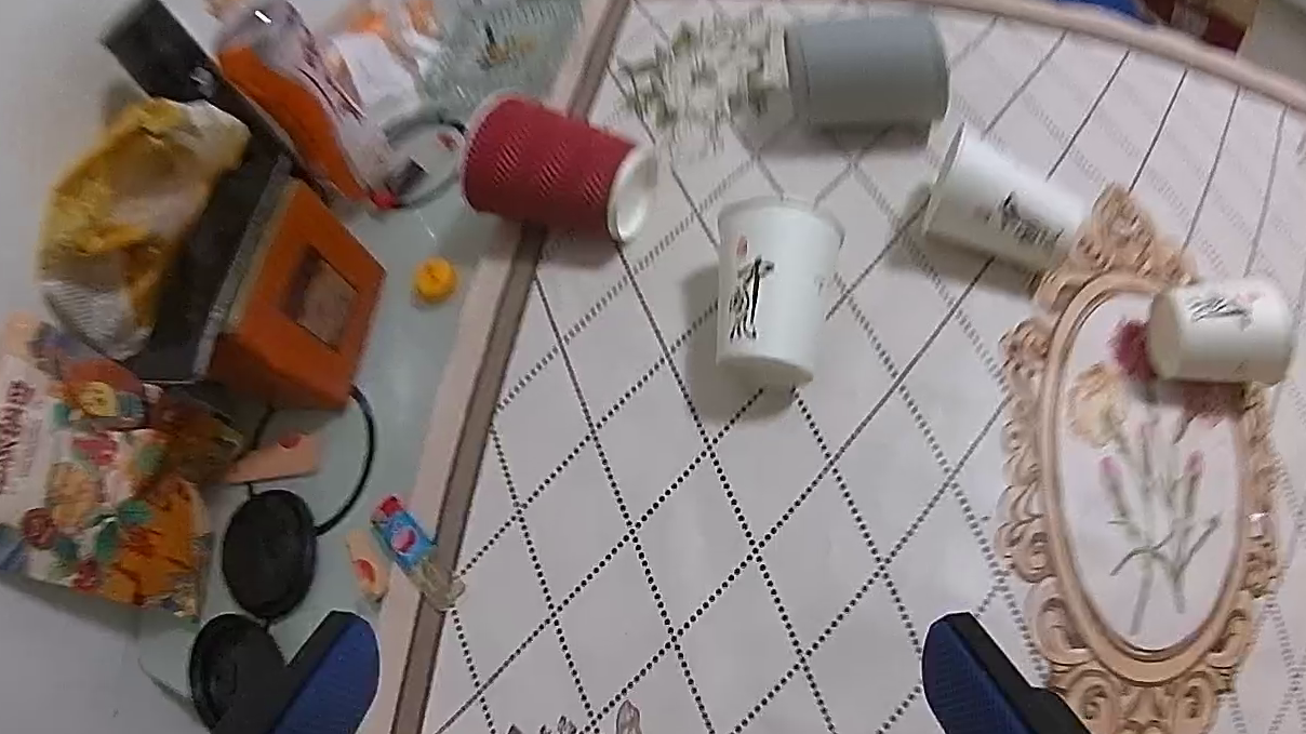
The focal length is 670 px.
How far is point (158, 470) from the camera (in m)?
0.366
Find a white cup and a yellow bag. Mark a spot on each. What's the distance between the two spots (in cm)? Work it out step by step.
White cup: at (776, 243), depth ~ 33.6 cm
Yellow bag: at (121, 214), depth ~ 32.6 cm
Difference in the image plane ~ 42.3 cm
Depth difference = 33.6 - 32.6 = 1.0 cm
Straight-line distance = sqrt(difference in the image plane**2 + depth difference**2) = sqrt(42.3**2 + 1.0**2) = 42.3 cm
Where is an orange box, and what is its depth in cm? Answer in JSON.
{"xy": [290, 346], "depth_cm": 37.3}
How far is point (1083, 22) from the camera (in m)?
0.437
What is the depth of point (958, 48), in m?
0.447
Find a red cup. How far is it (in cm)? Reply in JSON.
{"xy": [542, 165], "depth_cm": 38.4}
